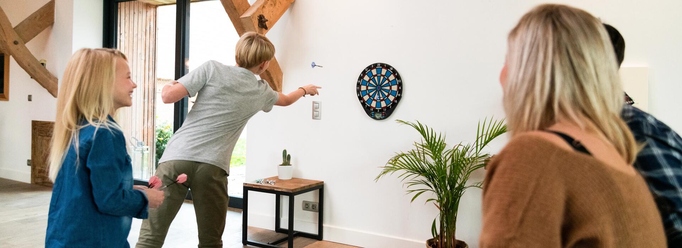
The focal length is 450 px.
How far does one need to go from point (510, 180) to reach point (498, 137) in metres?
2.33

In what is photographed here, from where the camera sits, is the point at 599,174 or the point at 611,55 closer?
the point at 599,174

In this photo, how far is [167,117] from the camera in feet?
16.8

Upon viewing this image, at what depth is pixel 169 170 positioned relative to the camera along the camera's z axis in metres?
2.11

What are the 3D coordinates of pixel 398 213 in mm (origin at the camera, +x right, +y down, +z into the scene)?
(413, 645, 3215)

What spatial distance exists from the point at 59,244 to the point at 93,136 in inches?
12.9

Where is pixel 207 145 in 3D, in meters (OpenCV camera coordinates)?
(-0.65, 0.10, 2.18)

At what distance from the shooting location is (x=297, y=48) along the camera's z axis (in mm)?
3639

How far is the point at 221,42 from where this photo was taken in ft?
15.3

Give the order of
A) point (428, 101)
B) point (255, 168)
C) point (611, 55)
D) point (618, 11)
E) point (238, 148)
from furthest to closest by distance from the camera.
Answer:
point (238, 148) > point (255, 168) > point (428, 101) > point (618, 11) > point (611, 55)

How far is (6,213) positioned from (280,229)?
2.56 metres

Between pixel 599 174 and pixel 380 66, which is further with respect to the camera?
pixel 380 66

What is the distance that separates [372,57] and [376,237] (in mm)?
1328

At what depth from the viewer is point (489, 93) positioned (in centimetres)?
291

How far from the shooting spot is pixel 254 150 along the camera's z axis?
3.85 metres

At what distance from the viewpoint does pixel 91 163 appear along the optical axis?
1286 mm

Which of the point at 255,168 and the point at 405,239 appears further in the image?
the point at 255,168

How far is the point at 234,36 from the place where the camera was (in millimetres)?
4578

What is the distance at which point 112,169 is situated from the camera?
132cm

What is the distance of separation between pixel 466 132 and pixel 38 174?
5.23m

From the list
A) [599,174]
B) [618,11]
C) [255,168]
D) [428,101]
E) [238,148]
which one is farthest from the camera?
[238,148]

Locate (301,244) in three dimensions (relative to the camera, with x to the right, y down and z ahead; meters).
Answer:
(-0.29, 0.90, 3.34)

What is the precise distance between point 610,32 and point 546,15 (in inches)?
25.4
